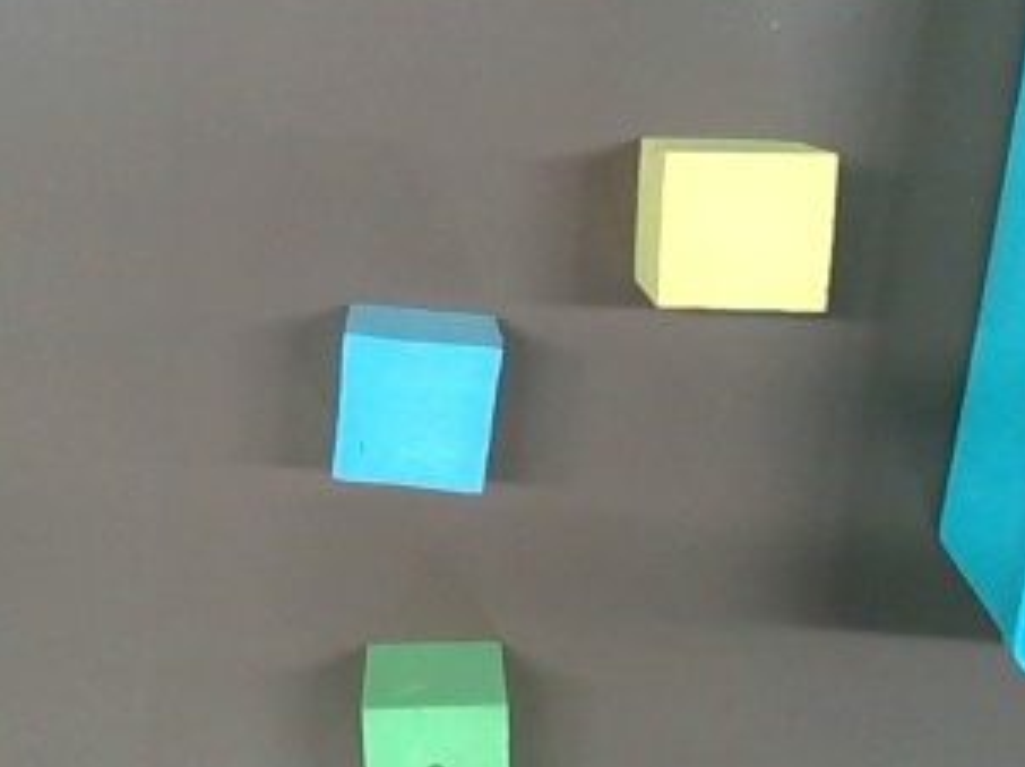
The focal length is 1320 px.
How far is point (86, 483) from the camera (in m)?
0.581
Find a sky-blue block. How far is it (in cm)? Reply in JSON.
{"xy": [422, 368], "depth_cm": 50.8}
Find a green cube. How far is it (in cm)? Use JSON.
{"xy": [436, 697], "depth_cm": 54.7}
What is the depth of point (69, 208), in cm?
55.2
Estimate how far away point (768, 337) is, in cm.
55.5
